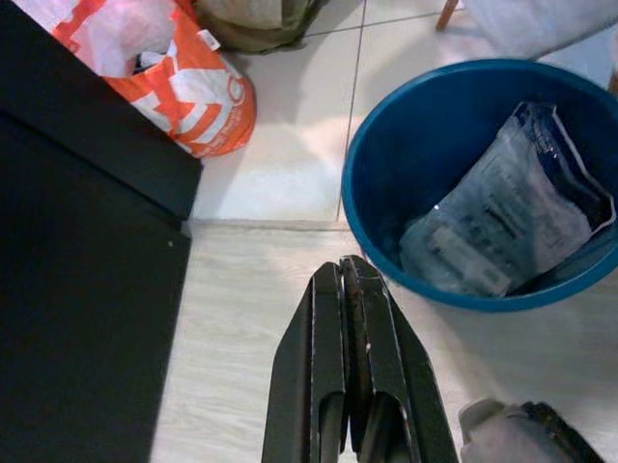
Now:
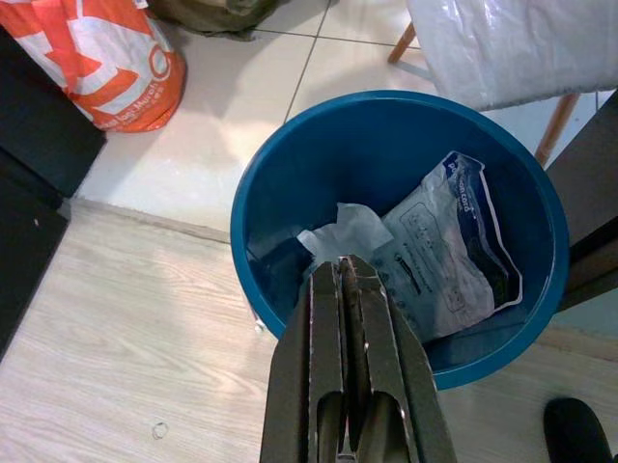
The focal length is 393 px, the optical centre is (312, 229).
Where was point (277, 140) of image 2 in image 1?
[365, 130]
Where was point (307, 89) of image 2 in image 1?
[365, 76]
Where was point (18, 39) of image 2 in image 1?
[133, 102]
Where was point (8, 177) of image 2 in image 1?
[145, 212]
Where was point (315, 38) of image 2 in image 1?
[361, 28]
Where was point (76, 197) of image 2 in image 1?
[192, 218]
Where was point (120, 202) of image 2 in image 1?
[227, 214]
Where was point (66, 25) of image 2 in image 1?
[168, 82]
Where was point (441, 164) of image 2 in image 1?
[513, 115]
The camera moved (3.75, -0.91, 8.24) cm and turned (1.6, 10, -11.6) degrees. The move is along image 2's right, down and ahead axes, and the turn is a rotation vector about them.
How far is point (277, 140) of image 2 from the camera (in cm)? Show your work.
Match in image 1: (365, 130)
Lens distortion: small
Corrected for the turn = (365, 130) rotated by (-1.6, -10, 11.6) degrees = (314, 148)
Disparity in x = 314 - 277 = 37 px
Pixels from centre = 314 - 312 = 2 px
Depth = (focal length * move right - pixels from centre * move ahead) / disparity = (393 * 3.75 - 2 * 8.24) / 37 = (1473.75 - 16.48) / 37 = 1457.27 / 37 = 39.4 cm
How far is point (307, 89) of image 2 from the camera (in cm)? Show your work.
Match in image 1: (365, 76)
Lens distortion: small
Corrected for the turn = (365, 76) rotated by (-1.6, -10, 11.6) degrees = (324, 97)
Disparity in x = 324 - 307 = 17 px
Pixels from centre = 324 - 312 = 12 px
Depth = (focal length * move right - pixels from centre * move ahead) / disparity = (393 * 3.75 - 12 * 8.24) / 17 = (1473.75 - 98.88) / 17 = 1374.87 / 17 = 80.9 cm
